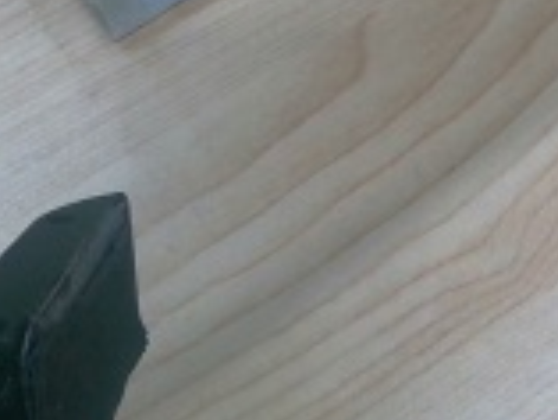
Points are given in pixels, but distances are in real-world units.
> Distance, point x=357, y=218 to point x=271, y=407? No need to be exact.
I get 51 mm.
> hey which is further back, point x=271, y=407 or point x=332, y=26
Point x=332, y=26 is further away.
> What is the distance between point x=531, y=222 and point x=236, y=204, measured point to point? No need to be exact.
75 mm
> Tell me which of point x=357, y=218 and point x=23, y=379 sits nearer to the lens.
Point x=23, y=379.
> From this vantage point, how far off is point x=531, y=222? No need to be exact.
I'd estimate 194 mm.
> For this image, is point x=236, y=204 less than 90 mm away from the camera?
no
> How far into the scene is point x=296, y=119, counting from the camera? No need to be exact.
Looks like 199 mm.
